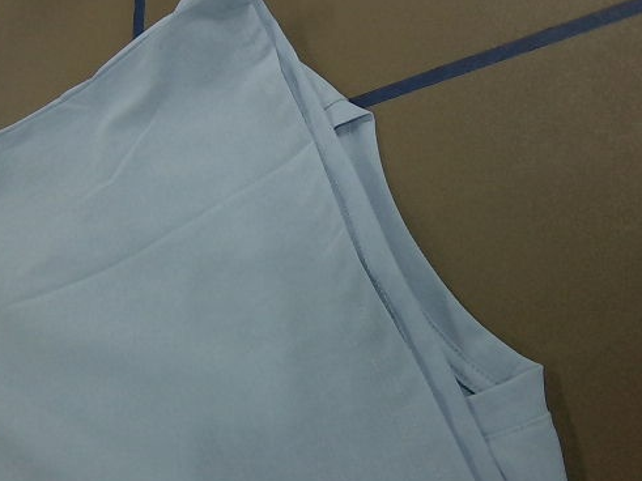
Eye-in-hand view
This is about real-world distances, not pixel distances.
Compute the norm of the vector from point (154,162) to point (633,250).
27.9 centimeters.
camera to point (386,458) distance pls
26.3 centimeters.
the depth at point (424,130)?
32.0 centimeters.
